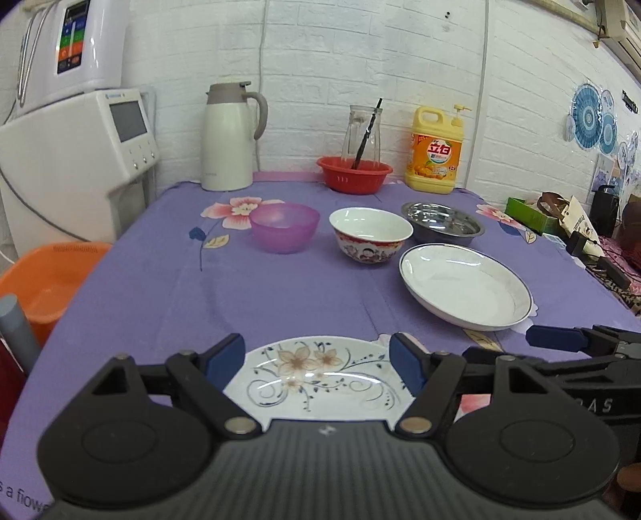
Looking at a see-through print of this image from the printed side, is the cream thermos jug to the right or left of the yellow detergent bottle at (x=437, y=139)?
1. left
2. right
1. left

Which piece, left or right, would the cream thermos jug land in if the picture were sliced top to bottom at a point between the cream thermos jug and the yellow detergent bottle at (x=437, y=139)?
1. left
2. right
1. left

